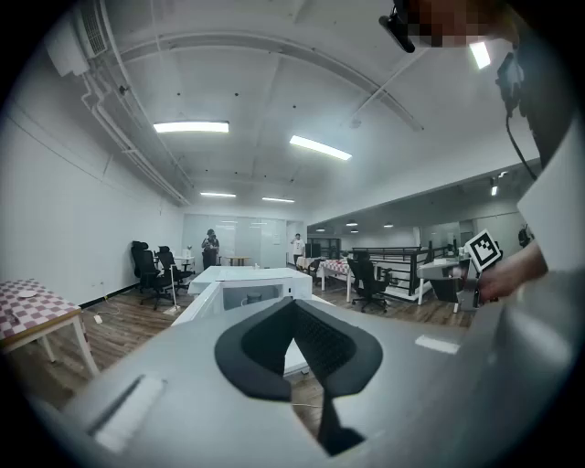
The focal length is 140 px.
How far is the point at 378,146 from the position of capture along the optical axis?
9.445ft

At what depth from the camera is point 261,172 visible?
197.43 inches

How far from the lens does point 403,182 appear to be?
8.128 feet

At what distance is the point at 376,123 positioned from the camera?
2.362 meters

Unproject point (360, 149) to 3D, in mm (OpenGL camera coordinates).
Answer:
(1890, 2338, -3313)

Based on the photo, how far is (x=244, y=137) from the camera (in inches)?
122.36

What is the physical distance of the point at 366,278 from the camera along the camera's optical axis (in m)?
2.135

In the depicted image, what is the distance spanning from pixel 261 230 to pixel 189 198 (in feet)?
12.060

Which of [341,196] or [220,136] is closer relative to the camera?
[220,136]

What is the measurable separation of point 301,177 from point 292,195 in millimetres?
1394

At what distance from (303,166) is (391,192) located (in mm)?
3108

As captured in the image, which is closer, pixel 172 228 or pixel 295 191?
pixel 172 228

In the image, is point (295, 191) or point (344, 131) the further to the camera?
point (295, 191)

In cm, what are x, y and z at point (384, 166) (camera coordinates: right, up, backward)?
(226.7, 163.9, -288.4)

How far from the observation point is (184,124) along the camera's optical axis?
144.9 centimetres

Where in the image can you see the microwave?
(250,290)

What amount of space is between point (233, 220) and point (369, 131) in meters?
5.962

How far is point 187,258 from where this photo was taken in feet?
11.085
